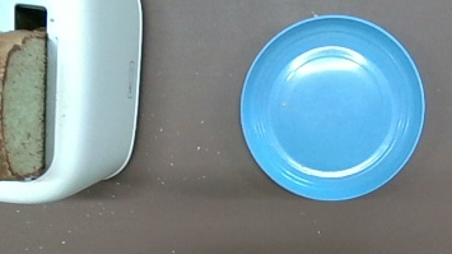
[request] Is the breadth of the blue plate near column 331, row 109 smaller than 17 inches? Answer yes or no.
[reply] Yes
